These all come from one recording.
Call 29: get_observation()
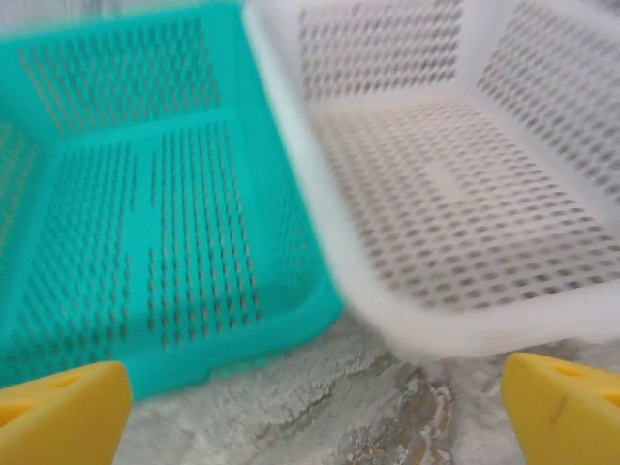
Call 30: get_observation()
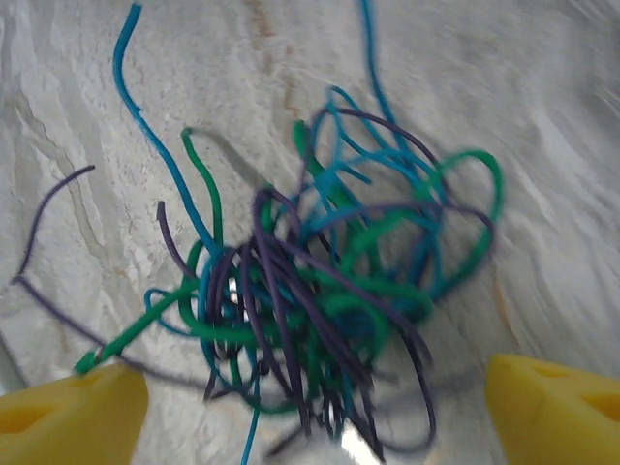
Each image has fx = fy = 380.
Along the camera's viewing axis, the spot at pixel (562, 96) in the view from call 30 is 119 mm out.
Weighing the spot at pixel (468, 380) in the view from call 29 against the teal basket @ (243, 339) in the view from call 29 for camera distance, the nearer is the teal basket @ (243, 339) in the view from call 29.
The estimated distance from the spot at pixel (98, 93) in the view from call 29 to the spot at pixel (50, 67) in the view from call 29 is 42 mm.
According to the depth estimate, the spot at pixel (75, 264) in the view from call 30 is 172 mm from the camera.
